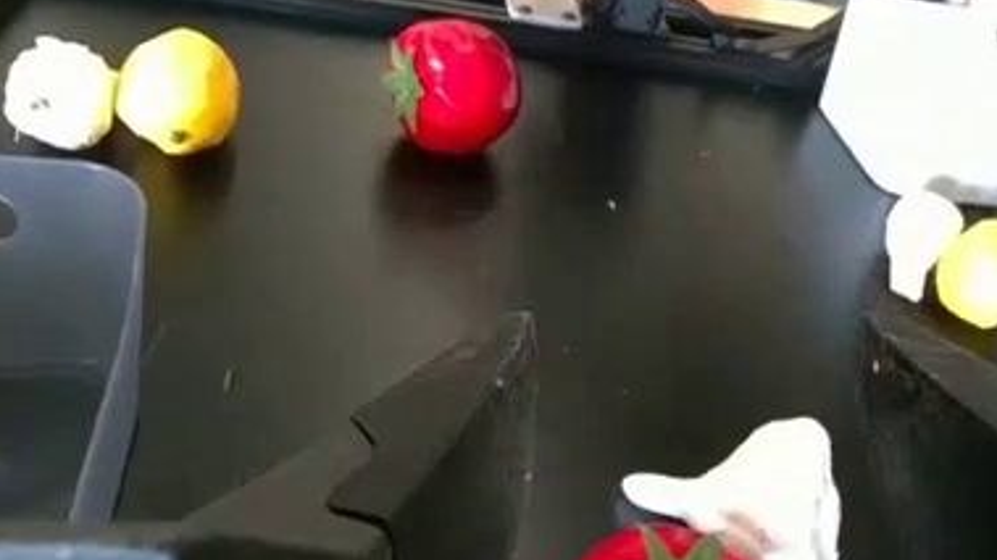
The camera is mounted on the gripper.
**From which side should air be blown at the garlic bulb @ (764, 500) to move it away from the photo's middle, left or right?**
Left

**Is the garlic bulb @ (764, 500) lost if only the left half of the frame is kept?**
Yes

